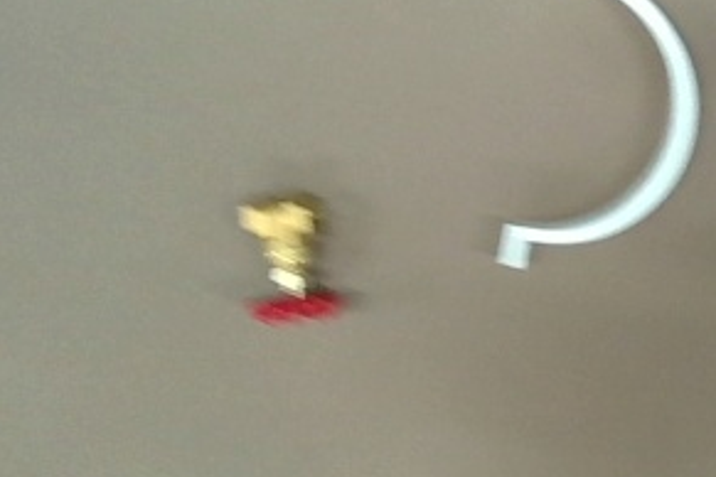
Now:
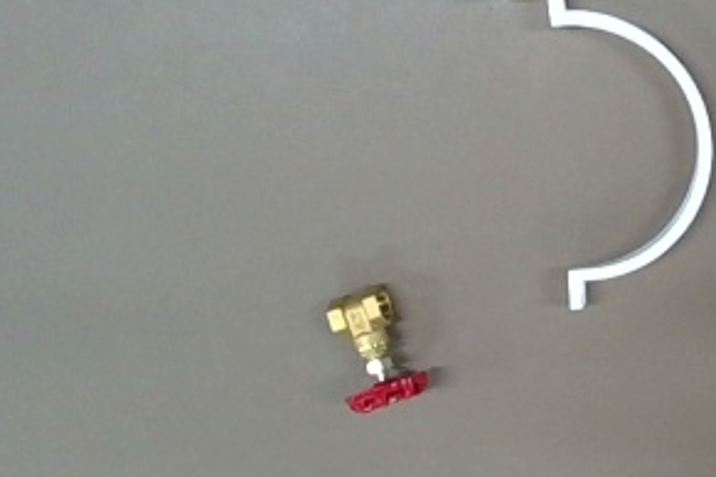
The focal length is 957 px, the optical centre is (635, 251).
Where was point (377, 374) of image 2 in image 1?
[286, 286]
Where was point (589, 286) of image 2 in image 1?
[529, 247]
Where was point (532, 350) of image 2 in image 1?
[454, 293]
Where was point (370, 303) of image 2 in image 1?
[295, 213]
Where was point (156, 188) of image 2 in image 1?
[80, 34]
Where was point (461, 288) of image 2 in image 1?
[394, 215]
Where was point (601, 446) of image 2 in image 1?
[502, 400]
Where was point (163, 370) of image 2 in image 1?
[52, 228]
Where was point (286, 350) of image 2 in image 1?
[193, 237]
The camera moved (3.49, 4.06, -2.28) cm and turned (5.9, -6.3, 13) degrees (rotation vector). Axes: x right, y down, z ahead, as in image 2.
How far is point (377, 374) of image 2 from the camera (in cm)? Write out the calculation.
Same point in image 1: (286, 286)
Lens distortion: small
With the camera's turn undone = (286, 286) rotated by (-5.9, 6.3, -13) degrees = (424, 447)
Disparity in y = 447 − 374 = 73 px
Pixels from centre = 447 − 251 = 196 px
Depth = (focal length × move down − pixels from centre × move ahead) / disparity = (957 × 4.06 − 196 × (-2.28)) / 73 = (3885.42 − (-446.88)) / 73 = 4332.3 / 73 = 59.3 cm
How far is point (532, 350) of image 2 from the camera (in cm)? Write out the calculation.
Same point in image 1: (454, 293)
Lens distortion: small
With the camera's turn undone = (454, 293) rotated by (-5.9, 6.3, -13) degrees = (584, 418)
Disparity in y = 418 − 350 = 68 px
Pixels from centre = 418 − 251 = 167 px
Depth = (focal length × move down − pixels from centre × move ahead) / disparity = (957 × 4.06 − 167 × (-2.28)) / 68 = (3885.42 − (-380.76)) / 68 = 4266.18 / 68 = 62.7 cm
